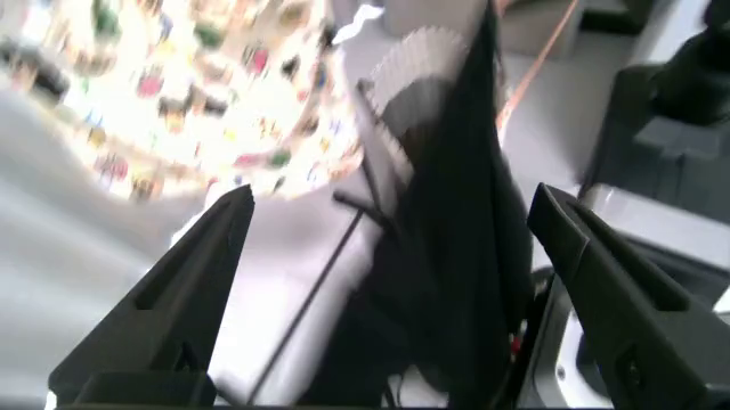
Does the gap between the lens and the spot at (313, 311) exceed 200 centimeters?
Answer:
No.
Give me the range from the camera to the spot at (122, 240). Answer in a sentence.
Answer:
The camera's distance to the spot at (122, 240) comes out to 109.5 centimeters.
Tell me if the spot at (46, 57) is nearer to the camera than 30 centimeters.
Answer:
No.
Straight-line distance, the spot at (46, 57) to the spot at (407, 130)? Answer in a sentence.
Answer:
As the crow flies, the spot at (46, 57) to the spot at (407, 130) is 98.0 centimeters.
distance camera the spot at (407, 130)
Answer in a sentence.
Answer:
As far as I can tell, the spot at (407, 130) is 125.0 centimeters from the camera.
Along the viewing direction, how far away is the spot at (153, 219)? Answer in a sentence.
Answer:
The spot at (153, 219) appears at a camera distance of 116.0 centimeters.
